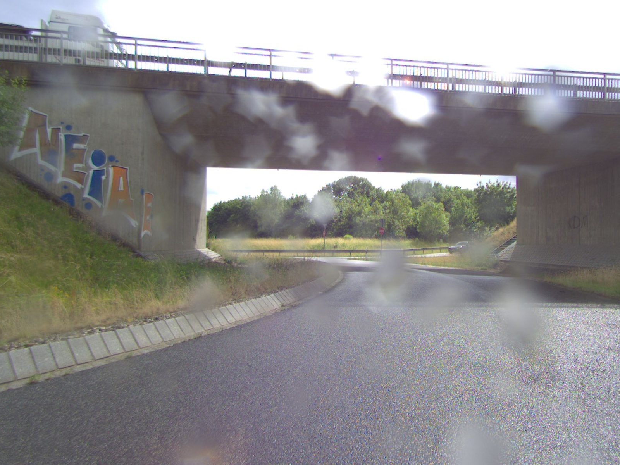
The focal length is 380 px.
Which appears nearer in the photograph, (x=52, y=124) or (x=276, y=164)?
(x=52, y=124)

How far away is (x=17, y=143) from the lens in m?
11.0

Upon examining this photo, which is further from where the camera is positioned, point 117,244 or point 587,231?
point 587,231

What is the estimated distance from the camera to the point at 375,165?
22.2m

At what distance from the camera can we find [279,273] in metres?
10.7

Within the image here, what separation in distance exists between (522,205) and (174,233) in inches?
854

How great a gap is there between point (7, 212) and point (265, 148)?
10196 millimetres

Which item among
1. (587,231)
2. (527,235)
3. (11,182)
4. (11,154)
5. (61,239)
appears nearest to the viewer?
(61,239)

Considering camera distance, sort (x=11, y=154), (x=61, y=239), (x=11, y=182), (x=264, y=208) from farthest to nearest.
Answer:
(x=264, y=208), (x=11, y=154), (x=11, y=182), (x=61, y=239)

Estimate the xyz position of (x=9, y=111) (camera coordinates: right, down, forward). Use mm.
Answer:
(-7761, -3027, 10442)

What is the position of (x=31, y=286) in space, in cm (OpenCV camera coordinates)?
(-505, 95, 728)

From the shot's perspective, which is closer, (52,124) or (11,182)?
(11,182)

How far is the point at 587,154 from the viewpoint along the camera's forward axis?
17.9 metres

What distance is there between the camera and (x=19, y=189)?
10565 millimetres

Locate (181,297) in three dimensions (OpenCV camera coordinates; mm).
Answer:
(-2385, 1165, 7311)

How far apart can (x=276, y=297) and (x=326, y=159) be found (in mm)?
13303

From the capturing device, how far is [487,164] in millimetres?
21042

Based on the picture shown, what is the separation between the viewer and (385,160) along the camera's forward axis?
20.4 metres

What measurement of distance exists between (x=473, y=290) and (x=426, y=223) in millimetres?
51646

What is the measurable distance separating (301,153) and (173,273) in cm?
993

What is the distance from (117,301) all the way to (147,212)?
789 cm

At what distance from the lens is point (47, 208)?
10493 mm

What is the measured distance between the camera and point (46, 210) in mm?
10474
